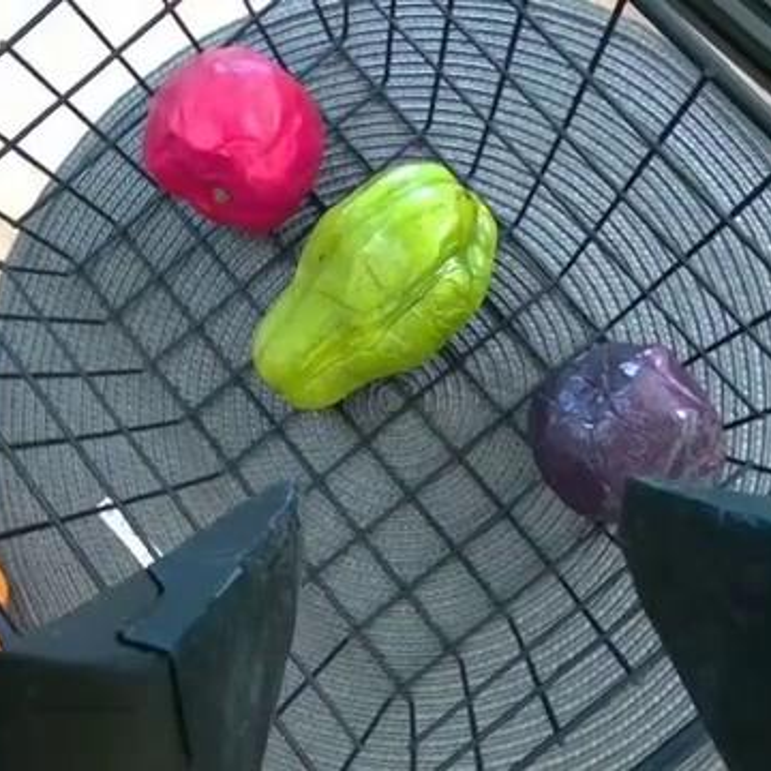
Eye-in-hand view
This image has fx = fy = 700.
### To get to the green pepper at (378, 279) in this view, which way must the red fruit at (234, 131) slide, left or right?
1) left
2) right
2)

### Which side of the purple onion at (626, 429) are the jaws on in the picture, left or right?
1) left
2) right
1)

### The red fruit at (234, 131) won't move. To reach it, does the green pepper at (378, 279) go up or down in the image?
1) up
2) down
1)

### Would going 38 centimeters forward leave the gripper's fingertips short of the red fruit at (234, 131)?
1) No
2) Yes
1)

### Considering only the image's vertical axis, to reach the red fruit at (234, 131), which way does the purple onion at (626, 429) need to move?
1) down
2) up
2)

